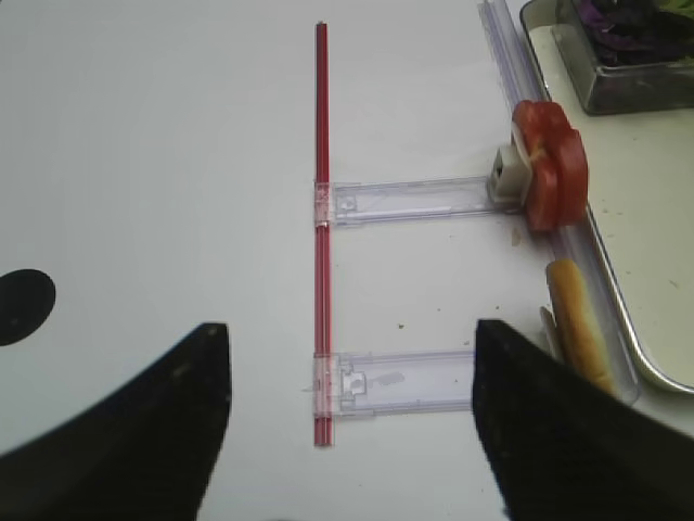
Can you see whether point [226, 157] or the tomato slices near [553, 163] is farther from the camera?
=> point [226, 157]
Range to point [445, 488]?
=> roughly 27.2 cm
Estimate depth: point [159, 64].
=> roughly 43.7 cm
Camera-to-point [30, 280] range?
=> roughly 34.5 cm
What's the spatial distance between point [472, 189] and the tomato slices near [553, 163]?
=> roughly 7.3 cm
